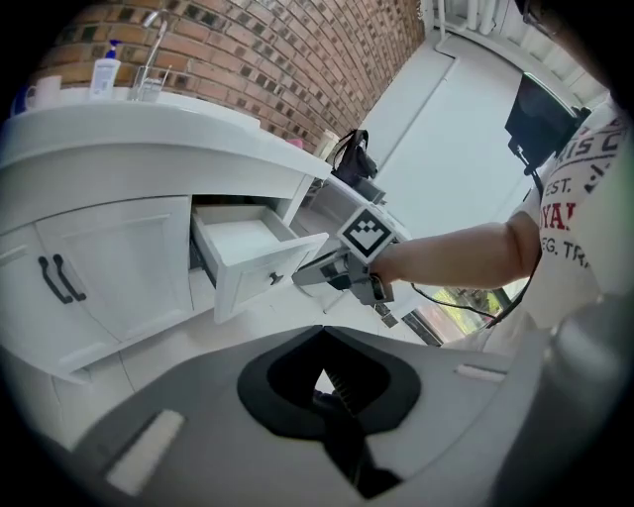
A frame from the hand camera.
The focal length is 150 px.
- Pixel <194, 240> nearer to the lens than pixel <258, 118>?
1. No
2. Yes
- 2
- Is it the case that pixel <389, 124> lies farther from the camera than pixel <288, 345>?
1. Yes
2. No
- 1
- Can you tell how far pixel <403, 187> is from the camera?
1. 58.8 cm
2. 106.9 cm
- 2
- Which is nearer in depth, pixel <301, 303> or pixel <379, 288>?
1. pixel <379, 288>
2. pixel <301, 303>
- 1
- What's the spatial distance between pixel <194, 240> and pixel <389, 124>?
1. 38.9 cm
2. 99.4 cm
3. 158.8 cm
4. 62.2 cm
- 3
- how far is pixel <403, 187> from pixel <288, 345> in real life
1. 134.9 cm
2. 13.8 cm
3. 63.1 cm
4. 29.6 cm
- 1
